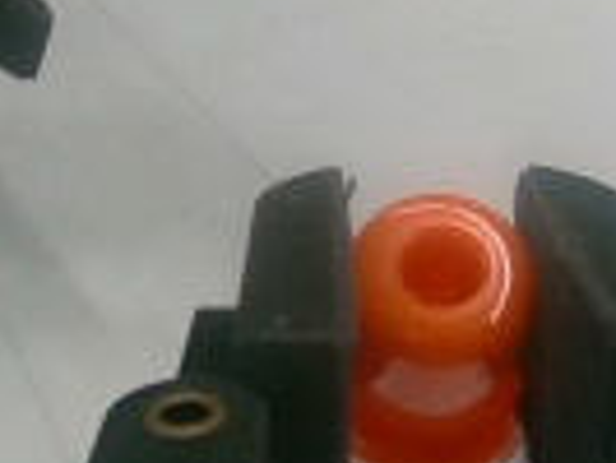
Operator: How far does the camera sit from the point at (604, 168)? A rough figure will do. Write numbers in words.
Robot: Thirty centimetres.
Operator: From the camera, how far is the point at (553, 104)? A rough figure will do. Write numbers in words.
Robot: Thirty-three centimetres.
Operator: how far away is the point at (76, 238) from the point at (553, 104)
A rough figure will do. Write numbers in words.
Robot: Sixteen centimetres.
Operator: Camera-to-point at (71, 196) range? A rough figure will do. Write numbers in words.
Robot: Thirty-three centimetres.
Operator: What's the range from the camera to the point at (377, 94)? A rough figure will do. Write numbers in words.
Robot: Thirty-five centimetres.
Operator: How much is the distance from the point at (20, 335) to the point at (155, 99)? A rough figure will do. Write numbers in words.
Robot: Twelve centimetres.
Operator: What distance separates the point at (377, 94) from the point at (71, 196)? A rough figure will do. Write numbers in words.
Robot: Eleven centimetres.
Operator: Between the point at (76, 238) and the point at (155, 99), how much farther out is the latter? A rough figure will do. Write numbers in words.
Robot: Six centimetres.
